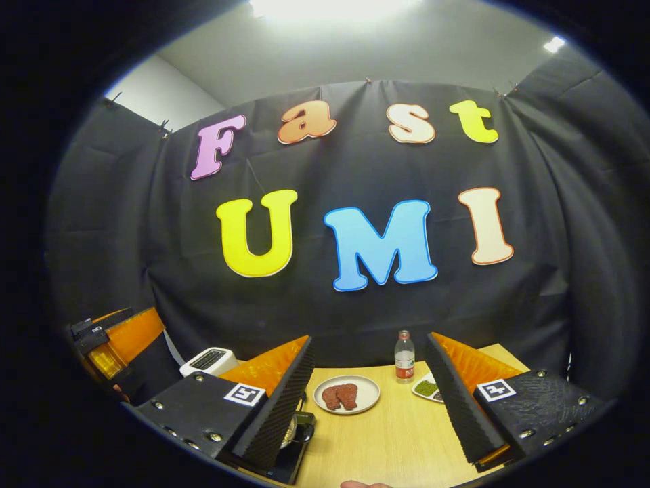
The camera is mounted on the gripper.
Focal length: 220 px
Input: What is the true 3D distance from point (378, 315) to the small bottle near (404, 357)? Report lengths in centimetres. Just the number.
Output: 19.4
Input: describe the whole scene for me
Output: A wide fisheye view looks over a light wood table with a plate of reddish-brown food, a bottle with a red and white label, a white appliance and a dish of something green. Two black and orange gripper jaws with square markers come in from the bottom, and part of another black and orange device shows at the left. Behind the table hangs a black cloth with big colourful letters spelling "Fast UMI".
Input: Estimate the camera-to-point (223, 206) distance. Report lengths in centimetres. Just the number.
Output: 77.8
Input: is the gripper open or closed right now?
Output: It's open, with a wide gap between the two jaws.
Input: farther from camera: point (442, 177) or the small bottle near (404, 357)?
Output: point (442, 177)
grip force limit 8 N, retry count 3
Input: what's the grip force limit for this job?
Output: The grip force limit is 8 N.
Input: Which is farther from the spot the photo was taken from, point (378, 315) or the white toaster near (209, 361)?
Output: point (378, 315)
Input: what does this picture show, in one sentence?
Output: A gripper's fisheye view of a wooden table with food and a bottle on it, in front of a black curtain reading "Fast UMI".
